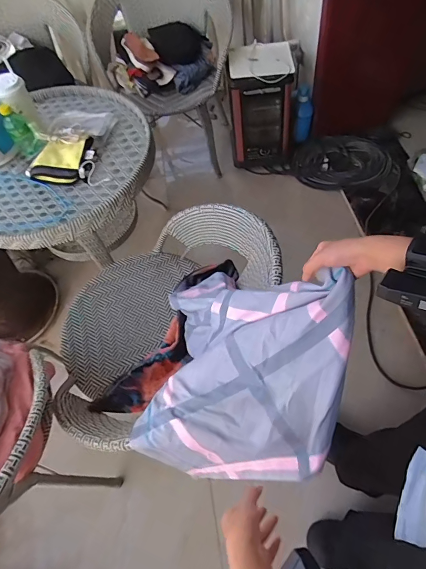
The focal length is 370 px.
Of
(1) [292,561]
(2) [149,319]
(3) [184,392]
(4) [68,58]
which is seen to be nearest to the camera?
(1) [292,561]

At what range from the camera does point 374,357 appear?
47.48 inches

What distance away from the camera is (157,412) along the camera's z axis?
0.640 metres

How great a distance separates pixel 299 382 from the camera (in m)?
0.542

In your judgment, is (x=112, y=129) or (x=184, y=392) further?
(x=112, y=129)

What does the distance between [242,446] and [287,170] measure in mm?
1309

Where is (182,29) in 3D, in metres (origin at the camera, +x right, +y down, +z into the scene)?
(-0.110, -0.946, 1.308)

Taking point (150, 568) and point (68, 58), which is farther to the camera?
point (68, 58)

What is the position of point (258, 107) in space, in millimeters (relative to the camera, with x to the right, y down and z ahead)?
(181, -701, 1397)

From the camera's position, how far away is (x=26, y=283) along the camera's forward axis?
4.605 feet

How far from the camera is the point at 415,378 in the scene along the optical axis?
117.6 cm

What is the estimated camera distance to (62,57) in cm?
160.1

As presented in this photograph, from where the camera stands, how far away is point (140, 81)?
53.23 inches

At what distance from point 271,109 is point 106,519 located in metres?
1.462

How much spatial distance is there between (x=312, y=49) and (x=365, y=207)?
0.692m

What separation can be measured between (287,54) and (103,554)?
1.668 metres

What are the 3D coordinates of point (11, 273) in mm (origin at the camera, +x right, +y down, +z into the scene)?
(-693, -49, 1361)

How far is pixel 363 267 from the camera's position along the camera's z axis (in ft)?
1.524

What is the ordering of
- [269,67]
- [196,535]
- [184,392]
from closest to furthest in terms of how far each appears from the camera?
[184,392]
[196,535]
[269,67]

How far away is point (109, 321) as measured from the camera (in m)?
1.031

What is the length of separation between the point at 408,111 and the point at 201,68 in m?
0.971

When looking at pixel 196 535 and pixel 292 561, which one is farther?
pixel 196 535

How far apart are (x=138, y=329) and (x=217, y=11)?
1212 millimetres
